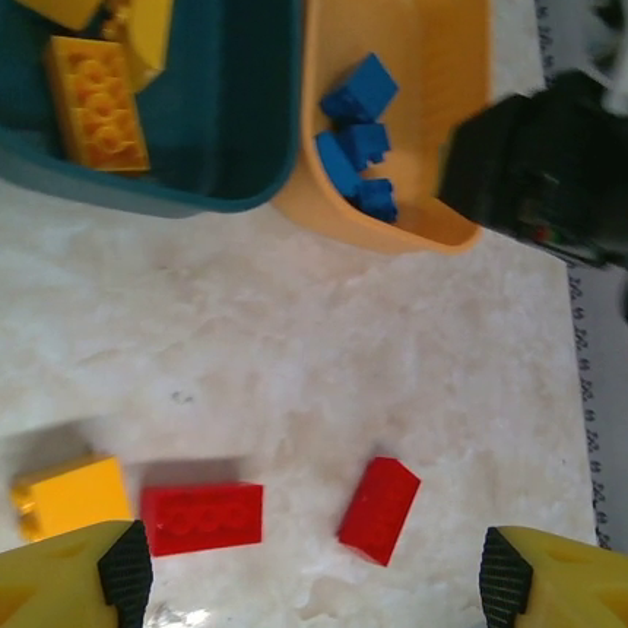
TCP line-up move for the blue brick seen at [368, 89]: right: 3 centimeters, up: 6 centimeters
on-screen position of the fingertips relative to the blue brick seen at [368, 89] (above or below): below
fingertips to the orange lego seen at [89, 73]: 27 centimeters
